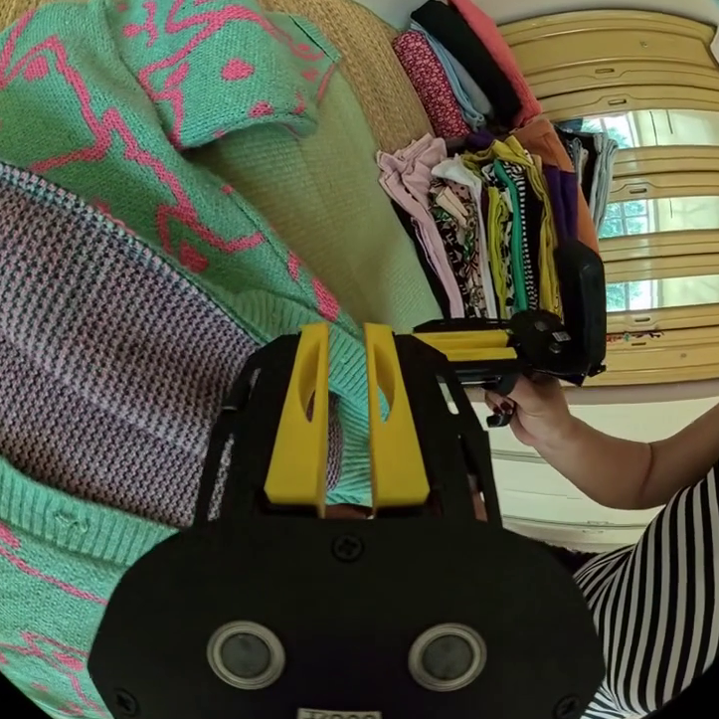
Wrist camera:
1. What is the range offset of the spot at (182, 346) behind the spot at (281, 496)?
Roughly 9.3 centimeters.
2. camera to the woven mat at (334, 179) distance pls
Roughly 31.3 centimeters.
3. Where along the depth axis is the spot at (417, 493), counting from the camera?
Roughly 6.6 centimeters.
